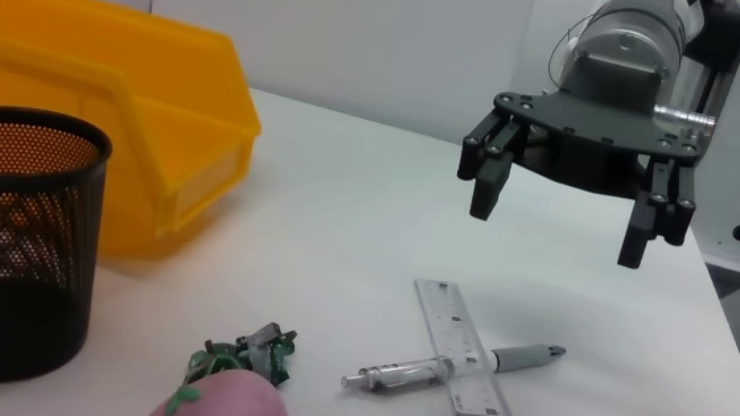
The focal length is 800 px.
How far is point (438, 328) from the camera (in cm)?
47.7
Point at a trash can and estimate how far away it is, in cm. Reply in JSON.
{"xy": [41, 194], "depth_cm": 34.1}
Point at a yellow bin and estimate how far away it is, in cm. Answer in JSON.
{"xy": [159, 82], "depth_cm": 57.3}
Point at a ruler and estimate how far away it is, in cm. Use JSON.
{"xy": [476, 396], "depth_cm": 42.7}
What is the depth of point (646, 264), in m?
0.650
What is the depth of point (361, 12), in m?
0.843
